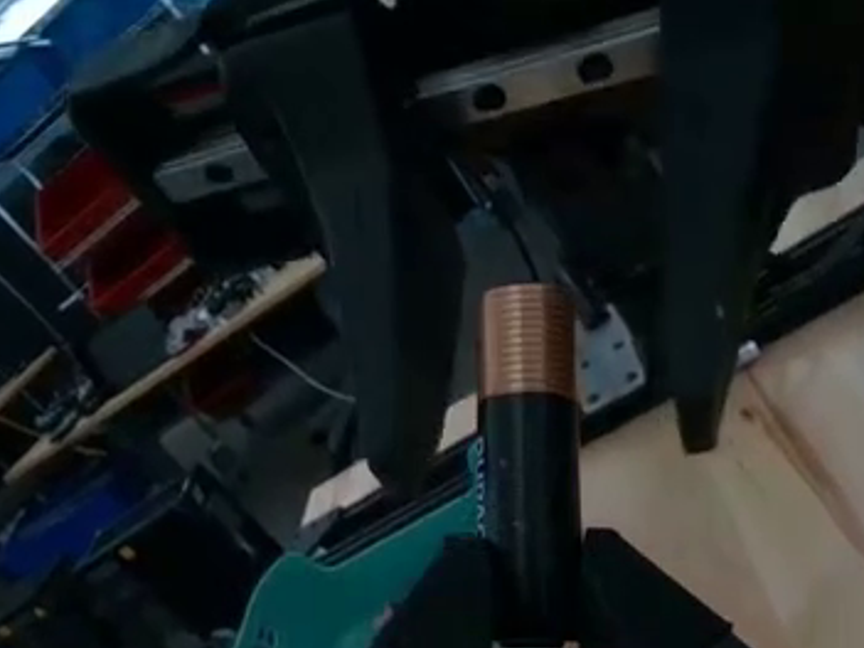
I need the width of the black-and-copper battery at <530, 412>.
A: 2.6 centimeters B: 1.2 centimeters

B: 1.2 centimeters

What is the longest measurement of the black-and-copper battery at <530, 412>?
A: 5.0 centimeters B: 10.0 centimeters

A: 5.0 centimeters

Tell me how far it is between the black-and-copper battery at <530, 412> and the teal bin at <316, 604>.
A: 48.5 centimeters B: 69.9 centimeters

A: 48.5 centimeters

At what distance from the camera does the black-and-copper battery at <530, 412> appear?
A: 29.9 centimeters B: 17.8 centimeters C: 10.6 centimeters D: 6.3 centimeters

C: 10.6 centimeters

